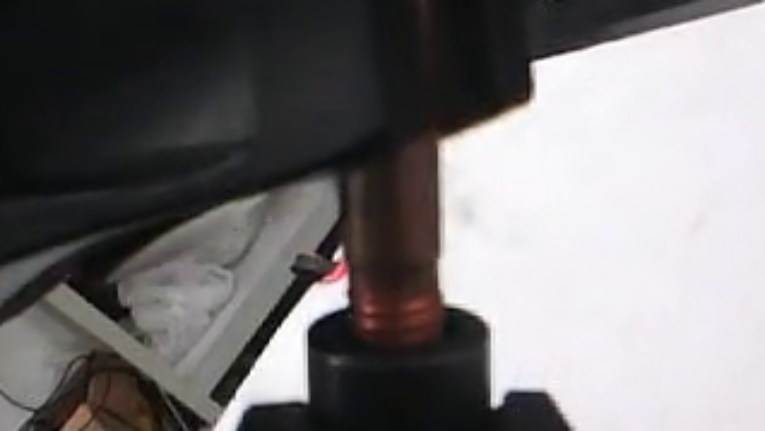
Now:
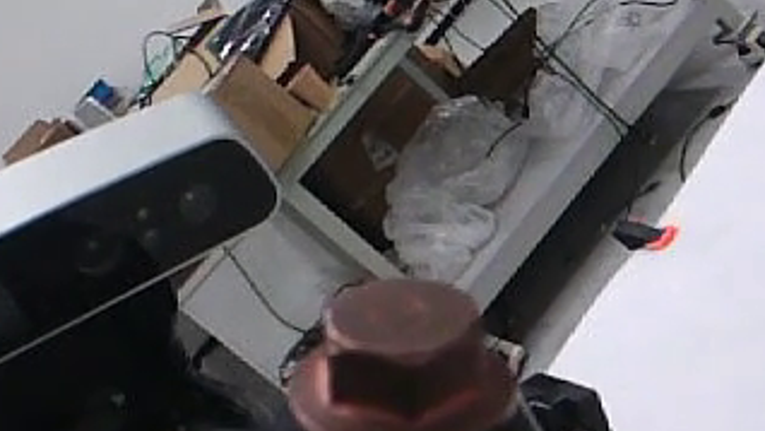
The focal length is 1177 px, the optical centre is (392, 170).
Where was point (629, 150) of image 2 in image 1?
hidden
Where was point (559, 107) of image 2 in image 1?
hidden
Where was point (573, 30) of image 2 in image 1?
hidden
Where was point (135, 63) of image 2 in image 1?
out of view
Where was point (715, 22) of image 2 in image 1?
hidden
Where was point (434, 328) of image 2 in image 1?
moved
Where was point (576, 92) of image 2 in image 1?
hidden
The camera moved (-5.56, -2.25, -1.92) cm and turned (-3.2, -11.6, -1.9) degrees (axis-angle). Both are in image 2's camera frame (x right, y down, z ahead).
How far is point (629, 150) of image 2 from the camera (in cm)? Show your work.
In image 1: hidden, so can't triangulate
Estimated depth ≈ 293.1 cm
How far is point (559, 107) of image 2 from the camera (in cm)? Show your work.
In image 1: hidden, so can't triangulate
Estimated depth ≈ 305.0 cm
